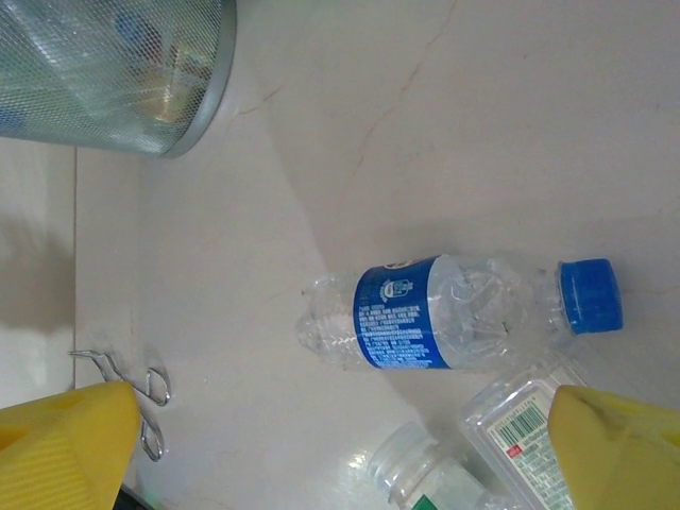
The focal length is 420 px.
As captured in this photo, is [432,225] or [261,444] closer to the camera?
[432,225]

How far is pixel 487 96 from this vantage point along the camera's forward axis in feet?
0.743

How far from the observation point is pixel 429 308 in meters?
0.186

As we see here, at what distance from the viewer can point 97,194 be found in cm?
58.6

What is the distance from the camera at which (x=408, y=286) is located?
0.197m

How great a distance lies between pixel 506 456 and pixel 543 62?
0.185 m

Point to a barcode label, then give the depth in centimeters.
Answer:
[520,424], 15.7 centimeters

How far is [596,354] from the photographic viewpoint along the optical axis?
191mm

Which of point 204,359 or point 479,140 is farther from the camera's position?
point 204,359

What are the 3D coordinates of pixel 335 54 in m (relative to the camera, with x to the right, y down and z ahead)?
(-0.002, -0.144, 0.298)

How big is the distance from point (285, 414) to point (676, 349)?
0.253m

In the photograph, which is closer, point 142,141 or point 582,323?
point 582,323

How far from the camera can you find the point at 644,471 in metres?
0.067

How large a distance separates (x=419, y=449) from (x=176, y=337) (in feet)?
1.011

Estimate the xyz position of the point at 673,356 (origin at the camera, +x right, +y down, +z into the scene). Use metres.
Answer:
(0.141, 0.043, 0.173)

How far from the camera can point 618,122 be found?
18.7 centimetres

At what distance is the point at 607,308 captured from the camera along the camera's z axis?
0.532 feet

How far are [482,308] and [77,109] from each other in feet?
1.097

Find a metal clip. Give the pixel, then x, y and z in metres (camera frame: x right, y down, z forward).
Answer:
[148,393], at (-0.216, 0.158, 0.473)
